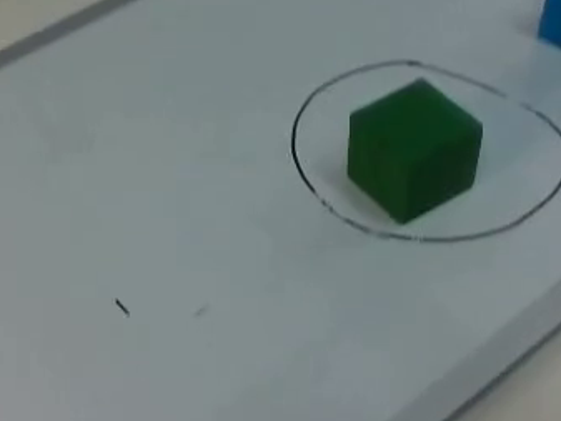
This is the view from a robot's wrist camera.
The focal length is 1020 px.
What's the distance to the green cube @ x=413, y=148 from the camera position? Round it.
52 centimeters.
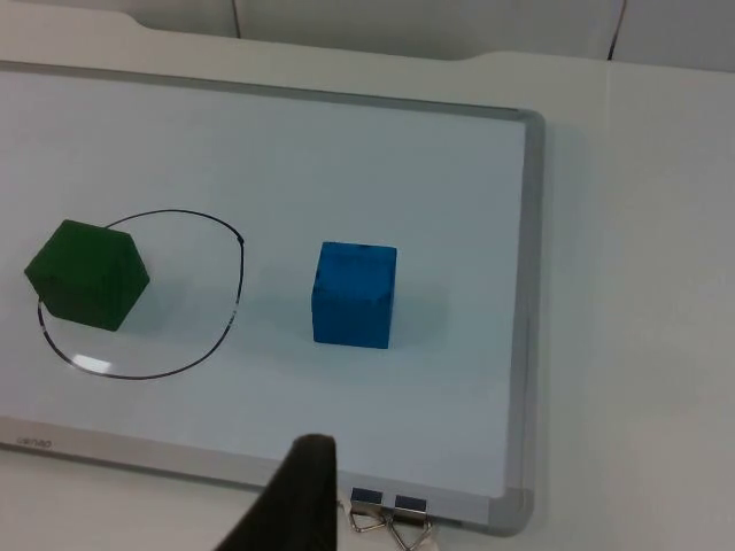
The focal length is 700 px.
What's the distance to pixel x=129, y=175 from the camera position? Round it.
59 centimeters.
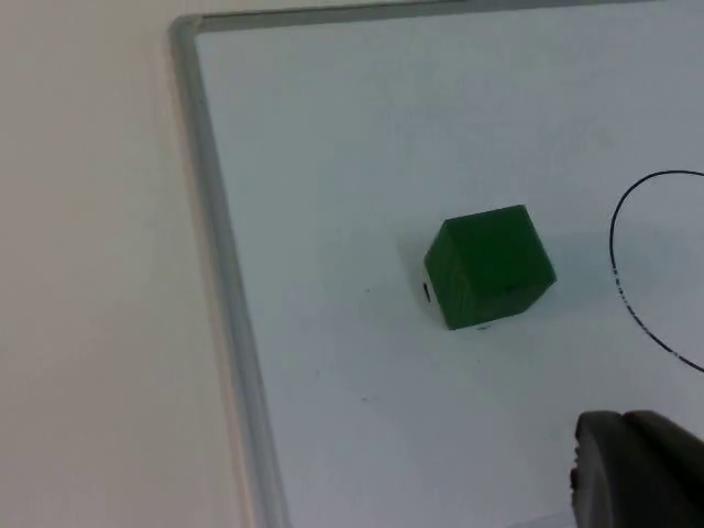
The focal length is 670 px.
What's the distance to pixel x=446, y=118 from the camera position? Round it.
48 centimeters.
